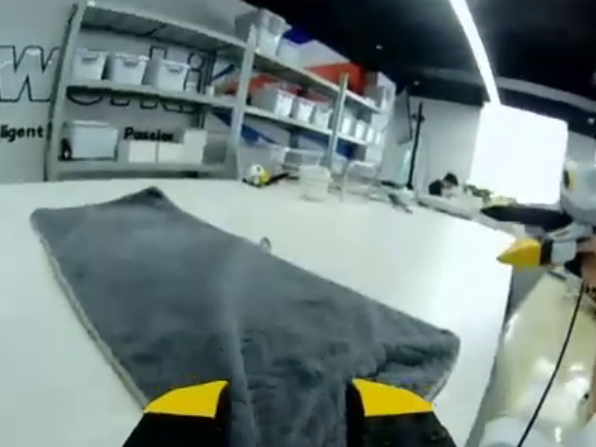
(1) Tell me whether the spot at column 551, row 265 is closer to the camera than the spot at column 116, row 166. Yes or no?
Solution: Yes
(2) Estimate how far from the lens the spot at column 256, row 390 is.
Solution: Approx. 0.21 m
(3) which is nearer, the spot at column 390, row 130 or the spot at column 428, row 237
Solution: The spot at column 428, row 237
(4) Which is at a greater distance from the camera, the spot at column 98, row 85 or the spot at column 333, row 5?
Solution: The spot at column 333, row 5
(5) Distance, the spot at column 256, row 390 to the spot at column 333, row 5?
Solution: Approx. 3.91 m
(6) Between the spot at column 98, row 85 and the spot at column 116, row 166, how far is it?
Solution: Approx. 0.61 m
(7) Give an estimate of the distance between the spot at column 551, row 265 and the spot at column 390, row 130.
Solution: Approx. 5.93 m
